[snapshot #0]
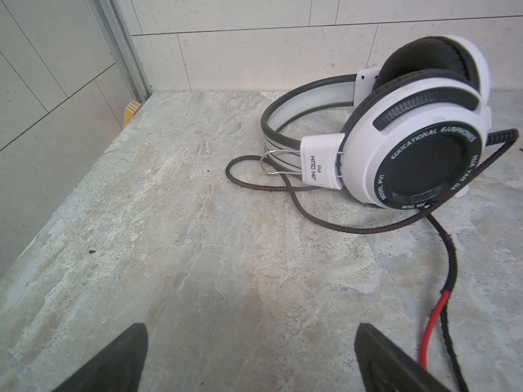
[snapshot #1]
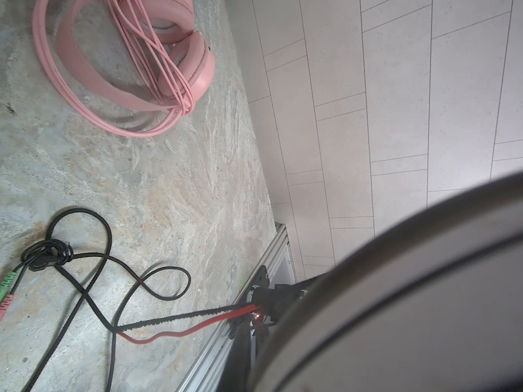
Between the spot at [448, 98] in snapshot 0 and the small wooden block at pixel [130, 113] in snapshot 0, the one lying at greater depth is the small wooden block at pixel [130, 113] in snapshot 0.
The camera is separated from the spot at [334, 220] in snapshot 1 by 0.757 m.
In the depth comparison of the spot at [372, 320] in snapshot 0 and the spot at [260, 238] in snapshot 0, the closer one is the spot at [372, 320] in snapshot 0.
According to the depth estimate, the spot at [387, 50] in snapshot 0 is 0.361 m from the camera.
